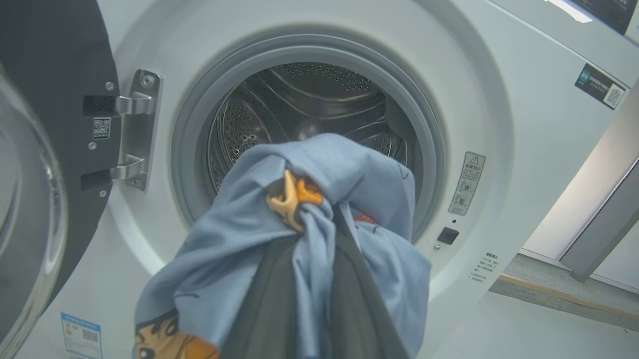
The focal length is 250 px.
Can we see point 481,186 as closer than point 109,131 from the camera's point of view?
No

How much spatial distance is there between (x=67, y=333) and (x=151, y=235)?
27.8 centimetres

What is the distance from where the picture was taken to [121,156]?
0.893 feet

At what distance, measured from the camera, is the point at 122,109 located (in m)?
0.23

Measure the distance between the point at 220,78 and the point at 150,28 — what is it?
77 mm

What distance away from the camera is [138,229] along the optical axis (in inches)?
12.71

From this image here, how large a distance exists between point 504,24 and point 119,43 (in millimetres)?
367

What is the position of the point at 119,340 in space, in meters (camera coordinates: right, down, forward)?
(-0.322, 0.272, 0.388)

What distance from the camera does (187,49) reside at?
241 millimetres

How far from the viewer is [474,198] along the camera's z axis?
12.25 inches

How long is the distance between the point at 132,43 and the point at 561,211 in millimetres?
2025

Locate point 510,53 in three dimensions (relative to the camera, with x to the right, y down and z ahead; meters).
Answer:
(0.194, -0.121, 0.236)

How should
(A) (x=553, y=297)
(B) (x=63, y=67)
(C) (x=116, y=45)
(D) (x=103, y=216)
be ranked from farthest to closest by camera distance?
(A) (x=553, y=297) > (D) (x=103, y=216) > (C) (x=116, y=45) > (B) (x=63, y=67)

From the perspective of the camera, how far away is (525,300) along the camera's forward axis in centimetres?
121.5

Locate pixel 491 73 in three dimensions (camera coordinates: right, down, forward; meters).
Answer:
(0.181, -0.105, 0.247)

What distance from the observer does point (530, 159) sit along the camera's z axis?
276mm

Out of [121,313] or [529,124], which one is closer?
[529,124]

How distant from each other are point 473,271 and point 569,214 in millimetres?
1684

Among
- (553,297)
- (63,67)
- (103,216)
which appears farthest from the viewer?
(553,297)

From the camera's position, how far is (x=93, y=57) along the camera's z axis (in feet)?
0.61

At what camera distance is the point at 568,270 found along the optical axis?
145.7 cm

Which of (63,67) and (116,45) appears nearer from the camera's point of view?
(63,67)

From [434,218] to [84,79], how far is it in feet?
1.27
